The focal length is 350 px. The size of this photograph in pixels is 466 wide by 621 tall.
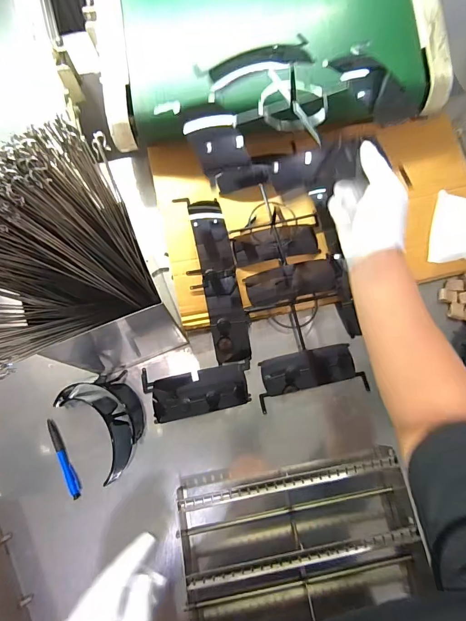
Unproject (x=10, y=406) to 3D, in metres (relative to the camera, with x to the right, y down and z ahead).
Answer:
(-0.376, 0.161, 0.596)

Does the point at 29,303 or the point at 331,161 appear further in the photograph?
the point at 331,161

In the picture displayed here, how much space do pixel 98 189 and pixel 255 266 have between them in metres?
0.299

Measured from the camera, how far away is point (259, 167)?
2.023ft

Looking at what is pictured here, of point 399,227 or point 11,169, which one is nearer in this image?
point 11,169

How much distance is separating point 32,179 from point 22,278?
4.60 inches

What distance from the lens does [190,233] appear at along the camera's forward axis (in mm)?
607

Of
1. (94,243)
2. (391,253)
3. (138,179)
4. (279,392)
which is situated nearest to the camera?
(391,253)

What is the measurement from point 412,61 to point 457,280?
38.9 centimetres

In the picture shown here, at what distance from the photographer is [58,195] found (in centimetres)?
37.6

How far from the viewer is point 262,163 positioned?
0.614 m

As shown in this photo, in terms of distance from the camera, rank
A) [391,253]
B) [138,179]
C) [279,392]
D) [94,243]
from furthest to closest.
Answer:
[138,179]
[279,392]
[94,243]
[391,253]

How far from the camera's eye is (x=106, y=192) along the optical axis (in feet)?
1.382

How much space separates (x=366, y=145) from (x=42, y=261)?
0.396 m

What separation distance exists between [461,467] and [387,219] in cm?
25.2

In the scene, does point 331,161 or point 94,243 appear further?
point 331,161

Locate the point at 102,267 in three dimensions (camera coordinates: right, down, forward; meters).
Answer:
(-0.165, -0.054, 0.446)

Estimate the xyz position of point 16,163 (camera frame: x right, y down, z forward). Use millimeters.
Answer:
(-198, -135, 322)

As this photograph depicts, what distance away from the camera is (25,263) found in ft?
1.257

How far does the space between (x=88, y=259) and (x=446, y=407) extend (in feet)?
1.433

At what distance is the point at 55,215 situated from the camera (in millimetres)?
381

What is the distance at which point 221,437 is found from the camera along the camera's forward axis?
112.4 cm

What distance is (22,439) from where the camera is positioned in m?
0.593
